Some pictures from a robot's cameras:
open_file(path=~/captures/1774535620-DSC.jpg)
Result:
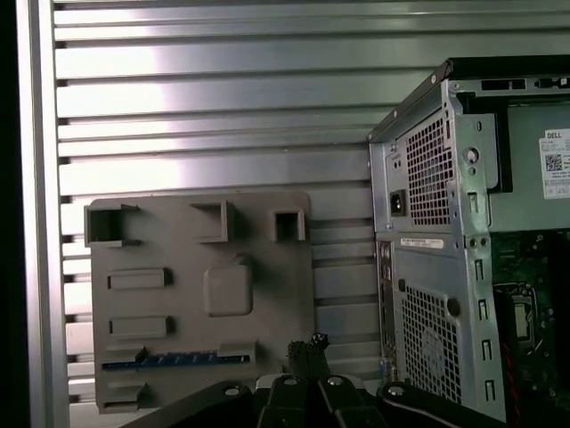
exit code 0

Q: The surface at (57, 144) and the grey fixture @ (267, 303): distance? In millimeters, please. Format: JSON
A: {"answer_mm": 268}
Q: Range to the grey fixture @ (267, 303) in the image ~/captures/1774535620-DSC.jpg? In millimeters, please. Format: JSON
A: {"answer_mm": 352}
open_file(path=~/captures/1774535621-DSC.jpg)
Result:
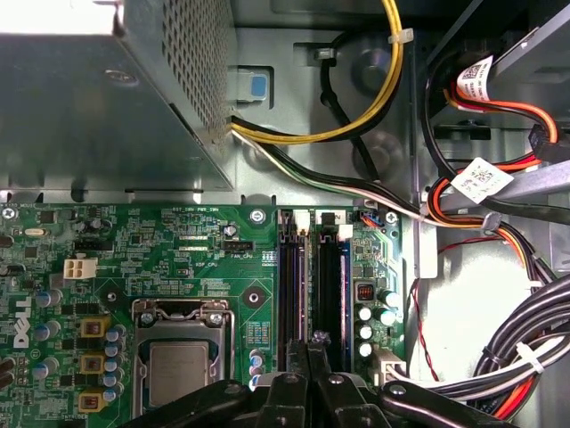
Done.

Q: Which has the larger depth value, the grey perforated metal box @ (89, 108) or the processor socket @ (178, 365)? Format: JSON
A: {"answer": "processor socket"}
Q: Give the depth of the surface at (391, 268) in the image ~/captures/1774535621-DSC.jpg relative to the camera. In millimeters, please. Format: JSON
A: {"answer_mm": 192}
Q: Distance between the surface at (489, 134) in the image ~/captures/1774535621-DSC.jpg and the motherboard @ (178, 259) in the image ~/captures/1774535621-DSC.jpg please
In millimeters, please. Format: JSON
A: {"answer_mm": 191}
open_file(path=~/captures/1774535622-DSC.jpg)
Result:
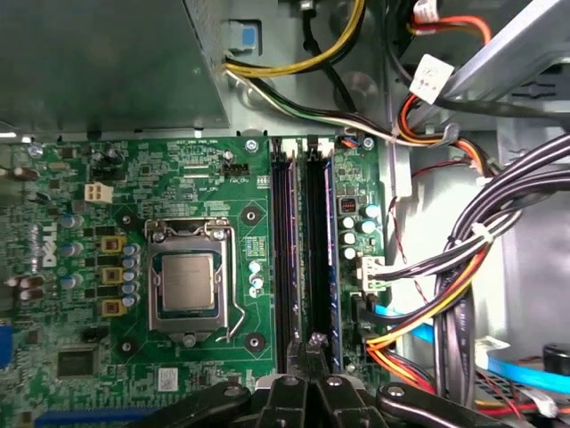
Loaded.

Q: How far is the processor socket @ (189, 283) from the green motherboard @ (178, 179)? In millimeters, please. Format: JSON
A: {"answer_mm": 64}
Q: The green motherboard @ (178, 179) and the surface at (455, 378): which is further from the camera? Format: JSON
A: {"answer": "green motherboard @ (178, 179)"}
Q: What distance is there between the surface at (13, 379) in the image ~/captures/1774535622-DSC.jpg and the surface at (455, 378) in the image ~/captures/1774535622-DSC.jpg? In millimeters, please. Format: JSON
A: {"answer_mm": 240}
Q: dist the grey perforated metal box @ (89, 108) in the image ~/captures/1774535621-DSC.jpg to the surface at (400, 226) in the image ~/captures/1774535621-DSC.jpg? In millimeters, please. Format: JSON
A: {"answer_mm": 161}
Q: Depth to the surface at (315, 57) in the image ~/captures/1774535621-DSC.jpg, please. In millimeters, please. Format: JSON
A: {"answer_mm": 210}
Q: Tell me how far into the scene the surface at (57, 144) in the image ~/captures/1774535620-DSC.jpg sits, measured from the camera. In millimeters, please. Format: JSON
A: {"answer_mm": 356}
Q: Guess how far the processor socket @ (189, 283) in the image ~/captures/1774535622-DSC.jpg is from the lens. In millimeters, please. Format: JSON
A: {"answer_mm": 206}
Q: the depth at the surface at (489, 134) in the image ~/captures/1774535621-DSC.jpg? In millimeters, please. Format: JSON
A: {"answer_mm": 204}
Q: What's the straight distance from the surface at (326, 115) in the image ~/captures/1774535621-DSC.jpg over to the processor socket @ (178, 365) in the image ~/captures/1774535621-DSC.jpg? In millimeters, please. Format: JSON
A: {"answer_mm": 160}
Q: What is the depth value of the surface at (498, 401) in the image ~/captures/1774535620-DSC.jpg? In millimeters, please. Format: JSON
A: {"answer_mm": 192}
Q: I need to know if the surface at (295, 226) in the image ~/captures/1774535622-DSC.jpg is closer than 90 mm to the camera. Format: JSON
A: {"answer": false}
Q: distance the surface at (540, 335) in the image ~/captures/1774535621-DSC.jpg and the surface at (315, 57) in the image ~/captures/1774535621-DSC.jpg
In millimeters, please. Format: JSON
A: {"answer_mm": 181}
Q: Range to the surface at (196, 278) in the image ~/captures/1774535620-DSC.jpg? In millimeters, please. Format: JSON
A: {"answer_mm": 349}
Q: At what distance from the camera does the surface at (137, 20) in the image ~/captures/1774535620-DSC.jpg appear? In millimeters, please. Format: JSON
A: {"answer_mm": 364}
